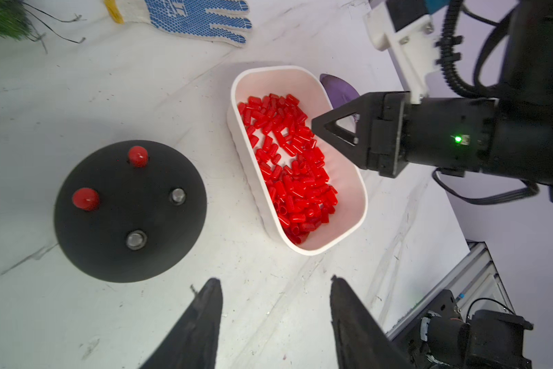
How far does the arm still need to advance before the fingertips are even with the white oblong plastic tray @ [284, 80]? approx. 0.325 m
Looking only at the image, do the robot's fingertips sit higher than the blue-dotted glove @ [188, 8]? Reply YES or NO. NO
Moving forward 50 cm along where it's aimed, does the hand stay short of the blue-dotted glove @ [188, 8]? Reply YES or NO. NO
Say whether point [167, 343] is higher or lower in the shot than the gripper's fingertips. lower
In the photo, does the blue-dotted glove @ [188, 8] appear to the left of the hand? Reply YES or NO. YES
